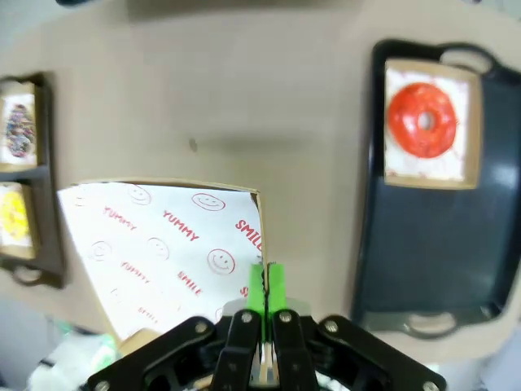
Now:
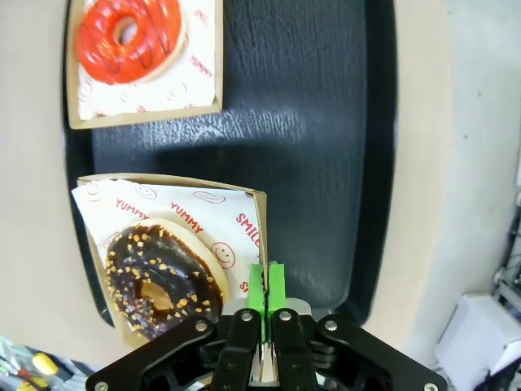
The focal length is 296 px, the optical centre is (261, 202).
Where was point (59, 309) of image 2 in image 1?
hidden
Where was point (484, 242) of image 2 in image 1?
out of view
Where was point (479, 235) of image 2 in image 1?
out of view
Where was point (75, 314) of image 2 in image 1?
hidden
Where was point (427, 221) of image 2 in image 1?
out of view
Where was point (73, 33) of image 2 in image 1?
[388, 111]
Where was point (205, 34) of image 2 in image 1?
[459, 133]
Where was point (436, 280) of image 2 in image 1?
hidden
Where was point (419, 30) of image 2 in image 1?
out of view
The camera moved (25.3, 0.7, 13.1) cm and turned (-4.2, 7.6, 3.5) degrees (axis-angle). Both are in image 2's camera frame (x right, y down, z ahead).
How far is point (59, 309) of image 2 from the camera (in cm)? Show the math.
Match in image 1: hidden, so can't triangulate
Depth ~ 30.4 cm
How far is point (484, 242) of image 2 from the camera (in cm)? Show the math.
Match in image 1: out of view, so can't triangulate
Depth ~ 124.5 cm
